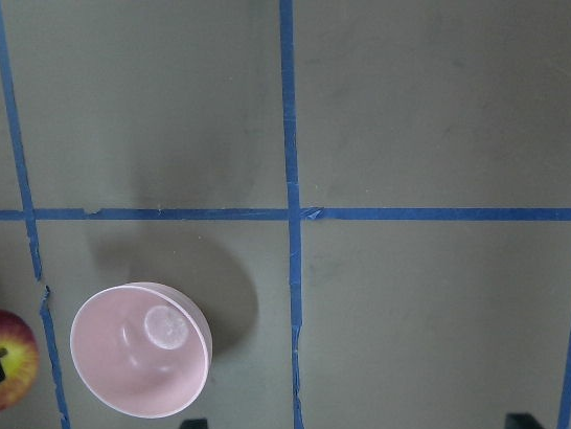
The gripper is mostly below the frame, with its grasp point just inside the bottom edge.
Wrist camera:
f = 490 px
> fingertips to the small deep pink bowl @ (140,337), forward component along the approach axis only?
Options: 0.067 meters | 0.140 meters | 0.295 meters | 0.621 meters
0.295 meters
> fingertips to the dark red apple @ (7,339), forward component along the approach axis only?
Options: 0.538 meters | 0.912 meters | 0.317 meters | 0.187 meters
0.187 meters
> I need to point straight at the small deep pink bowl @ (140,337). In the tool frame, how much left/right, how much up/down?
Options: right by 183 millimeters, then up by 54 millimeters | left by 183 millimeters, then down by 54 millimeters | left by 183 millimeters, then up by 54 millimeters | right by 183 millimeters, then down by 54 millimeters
left by 183 millimeters, then down by 54 millimeters
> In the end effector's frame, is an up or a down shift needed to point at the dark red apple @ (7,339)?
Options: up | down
down
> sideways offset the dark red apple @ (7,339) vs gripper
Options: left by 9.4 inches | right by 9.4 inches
left by 9.4 inches
